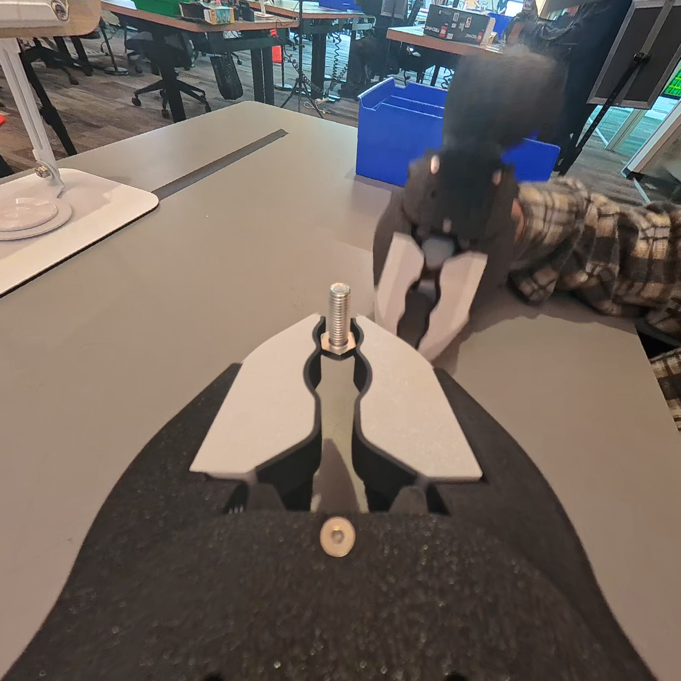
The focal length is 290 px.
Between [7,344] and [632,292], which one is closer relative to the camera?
[7,344]

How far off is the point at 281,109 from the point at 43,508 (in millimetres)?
819

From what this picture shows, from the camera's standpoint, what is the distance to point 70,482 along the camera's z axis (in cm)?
16.4

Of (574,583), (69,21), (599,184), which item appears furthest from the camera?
(599,184)

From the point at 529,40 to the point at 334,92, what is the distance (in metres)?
3.37

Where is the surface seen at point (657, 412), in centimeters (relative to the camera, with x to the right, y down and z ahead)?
(27.2, 6.2, 24.6)

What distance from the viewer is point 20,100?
280 mm

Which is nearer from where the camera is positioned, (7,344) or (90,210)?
(7,344)

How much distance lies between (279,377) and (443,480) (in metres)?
0.05

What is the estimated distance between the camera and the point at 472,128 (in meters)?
0.14

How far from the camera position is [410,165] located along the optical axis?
0.20m

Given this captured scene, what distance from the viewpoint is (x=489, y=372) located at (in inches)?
9.93

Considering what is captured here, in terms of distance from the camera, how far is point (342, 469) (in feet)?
0.61

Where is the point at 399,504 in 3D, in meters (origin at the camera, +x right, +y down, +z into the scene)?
(0.012, 0.033, 0.058)

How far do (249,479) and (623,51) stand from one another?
6.512ft

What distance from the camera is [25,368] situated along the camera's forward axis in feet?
0.67

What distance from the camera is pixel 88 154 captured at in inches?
16.34
